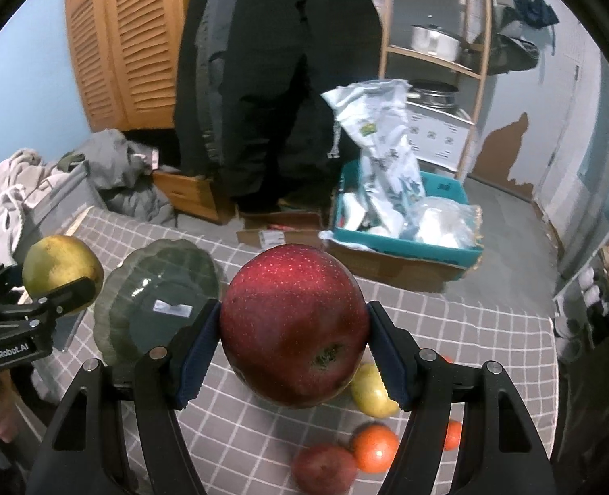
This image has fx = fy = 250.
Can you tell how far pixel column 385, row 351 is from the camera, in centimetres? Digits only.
8.4

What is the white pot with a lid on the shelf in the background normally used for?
It is normally used for cooking food.

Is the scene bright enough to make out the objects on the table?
Yes, the scene is lit well enough to see the objects on the table clearly.

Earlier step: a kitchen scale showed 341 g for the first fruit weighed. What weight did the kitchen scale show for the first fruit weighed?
341 g

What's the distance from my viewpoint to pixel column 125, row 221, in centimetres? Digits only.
45.3

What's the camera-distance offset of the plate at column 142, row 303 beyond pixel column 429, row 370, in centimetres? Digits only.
29.5

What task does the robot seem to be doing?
Picking up and moving fruit

